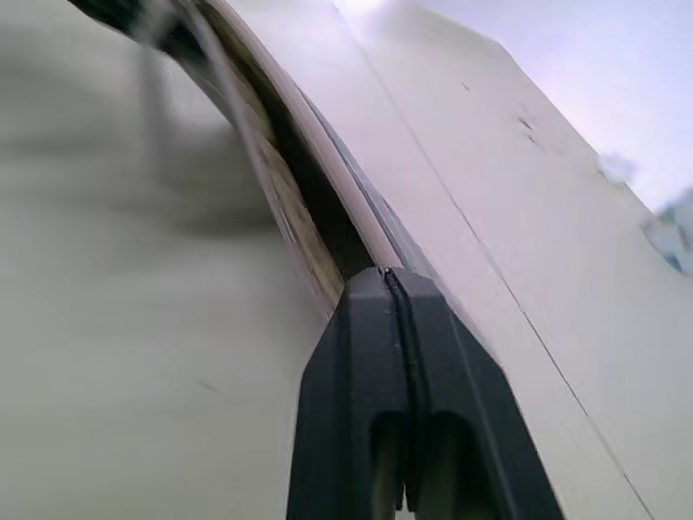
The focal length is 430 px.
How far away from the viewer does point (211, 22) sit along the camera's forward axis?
15.3 cm

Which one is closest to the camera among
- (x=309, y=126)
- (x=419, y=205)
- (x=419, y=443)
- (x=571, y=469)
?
(x=419, y=443)

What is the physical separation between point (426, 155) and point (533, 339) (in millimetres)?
184

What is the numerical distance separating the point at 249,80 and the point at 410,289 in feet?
0.341

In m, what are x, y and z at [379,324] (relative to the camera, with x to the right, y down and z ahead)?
(0.006, 0.010, 0.068)

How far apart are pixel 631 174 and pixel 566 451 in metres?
0.472

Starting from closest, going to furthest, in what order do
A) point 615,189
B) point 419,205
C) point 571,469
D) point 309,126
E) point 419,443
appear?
point 419,443 → point 309,126 → point 571,469 → point 419,205 → point 615,189

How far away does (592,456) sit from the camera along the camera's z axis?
0.252 m

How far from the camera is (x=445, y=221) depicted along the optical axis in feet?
1.100

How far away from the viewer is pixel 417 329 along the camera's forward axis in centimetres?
6.7

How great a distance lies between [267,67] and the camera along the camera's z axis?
5.52 inches

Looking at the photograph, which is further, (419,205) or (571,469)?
(419,205)

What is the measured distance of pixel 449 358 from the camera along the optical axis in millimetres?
64

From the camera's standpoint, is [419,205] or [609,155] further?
[609,155]

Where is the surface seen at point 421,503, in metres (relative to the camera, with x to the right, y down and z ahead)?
(0.012, 0.037, 0.065)

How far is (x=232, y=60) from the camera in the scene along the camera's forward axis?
147 millimetres

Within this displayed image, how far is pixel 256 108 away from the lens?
0.140 m

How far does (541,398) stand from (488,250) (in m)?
0.117

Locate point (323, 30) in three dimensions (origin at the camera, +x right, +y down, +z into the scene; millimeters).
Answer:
(-18, -236, 438)

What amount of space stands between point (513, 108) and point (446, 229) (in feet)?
1.132

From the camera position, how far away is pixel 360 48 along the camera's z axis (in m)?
0.459

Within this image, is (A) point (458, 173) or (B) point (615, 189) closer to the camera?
(A) point (458, 173)

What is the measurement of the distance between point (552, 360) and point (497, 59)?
568mm
